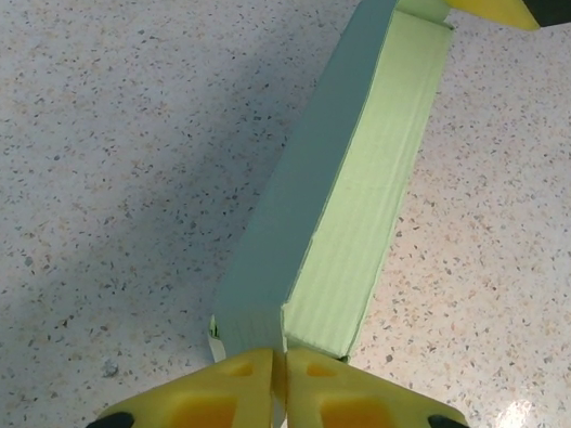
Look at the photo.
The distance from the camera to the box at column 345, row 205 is 13.5 cm.
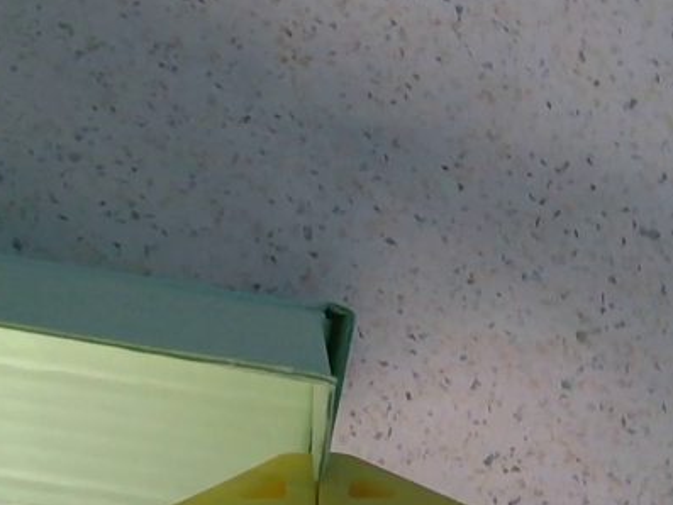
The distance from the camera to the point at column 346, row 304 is 22.7 cm.
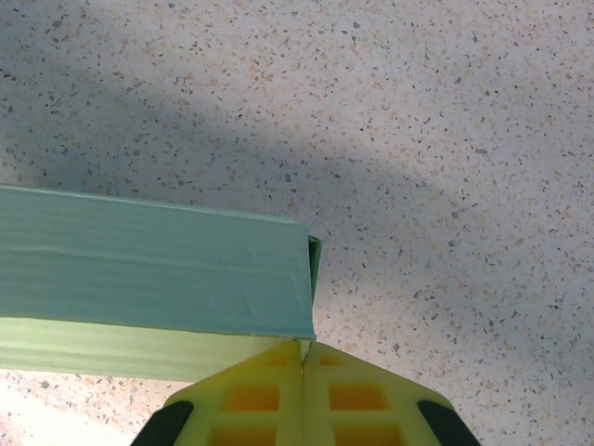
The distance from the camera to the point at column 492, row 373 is 20.6 cm.
